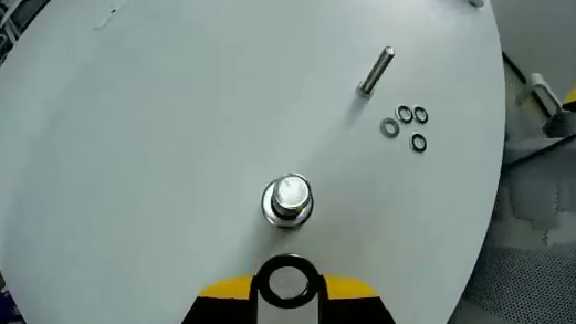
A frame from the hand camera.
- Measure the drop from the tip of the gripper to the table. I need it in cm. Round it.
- 5 cm.
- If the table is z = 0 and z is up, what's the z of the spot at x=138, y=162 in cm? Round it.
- 0 cm.
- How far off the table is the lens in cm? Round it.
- 18 cm.
